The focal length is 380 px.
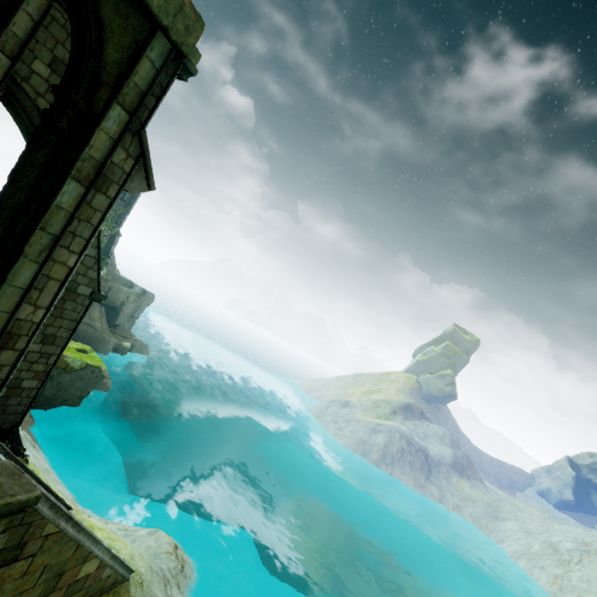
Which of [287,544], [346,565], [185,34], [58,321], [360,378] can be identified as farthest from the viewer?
[360,378]

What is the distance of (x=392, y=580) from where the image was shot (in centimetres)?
2850

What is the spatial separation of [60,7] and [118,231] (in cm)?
2759

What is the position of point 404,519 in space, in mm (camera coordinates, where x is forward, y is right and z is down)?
(35351, 10004, 20933)

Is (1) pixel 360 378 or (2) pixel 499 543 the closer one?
(2) pixel 499 543

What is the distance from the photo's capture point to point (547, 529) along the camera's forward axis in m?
37.3

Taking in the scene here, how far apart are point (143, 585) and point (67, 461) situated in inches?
351

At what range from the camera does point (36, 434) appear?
16.1m

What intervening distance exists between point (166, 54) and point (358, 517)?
37.8 m

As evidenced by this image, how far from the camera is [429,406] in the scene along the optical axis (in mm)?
67899

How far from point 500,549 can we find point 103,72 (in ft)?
153

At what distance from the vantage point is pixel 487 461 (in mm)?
65309

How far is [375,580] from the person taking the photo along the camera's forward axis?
27547mm

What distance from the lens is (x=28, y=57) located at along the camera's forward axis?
28.6ft

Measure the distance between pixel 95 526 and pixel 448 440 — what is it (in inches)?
1956

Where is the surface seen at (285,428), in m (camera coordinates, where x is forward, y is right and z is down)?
(49.68, -1.67, 17.06)

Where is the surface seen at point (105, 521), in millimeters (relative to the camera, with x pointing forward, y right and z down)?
(12661, -6392, 7437)

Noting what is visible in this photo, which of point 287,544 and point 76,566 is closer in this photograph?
point 76,566

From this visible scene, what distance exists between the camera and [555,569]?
31750 mm

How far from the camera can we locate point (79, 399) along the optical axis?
18.3 m

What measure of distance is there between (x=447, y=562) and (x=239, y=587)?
26.6m

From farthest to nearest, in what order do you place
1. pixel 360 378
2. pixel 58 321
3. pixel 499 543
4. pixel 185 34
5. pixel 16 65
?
pixel 360 378 → pixel 499 543 → pixel 58 321 → pixel 16 65 → pixel 185 34

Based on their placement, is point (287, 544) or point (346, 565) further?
point (287, 544)
